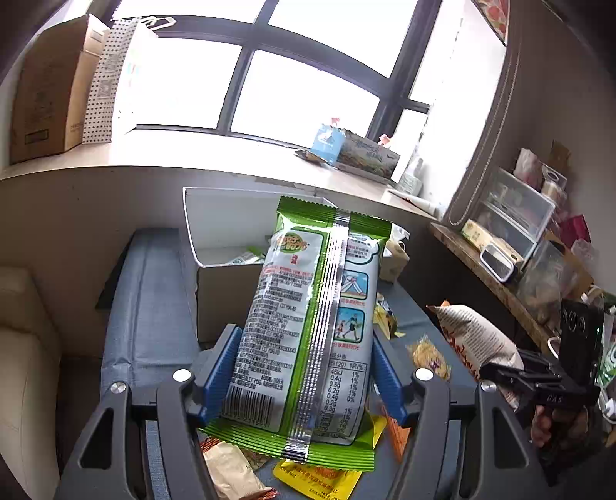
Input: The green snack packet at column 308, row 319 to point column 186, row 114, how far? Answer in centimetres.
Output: Close to 100.9 centimetres.
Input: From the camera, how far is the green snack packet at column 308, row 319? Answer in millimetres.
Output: Looks like 104 millimetres.
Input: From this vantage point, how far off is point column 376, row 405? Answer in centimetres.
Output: Somewhere near 26.2 centimetres.
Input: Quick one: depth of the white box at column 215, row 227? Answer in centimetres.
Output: About 39.5 centimetres.
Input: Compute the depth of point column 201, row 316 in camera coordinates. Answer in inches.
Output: Roughly 9.3 inches.
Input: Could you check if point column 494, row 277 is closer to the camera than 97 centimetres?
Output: Yes.
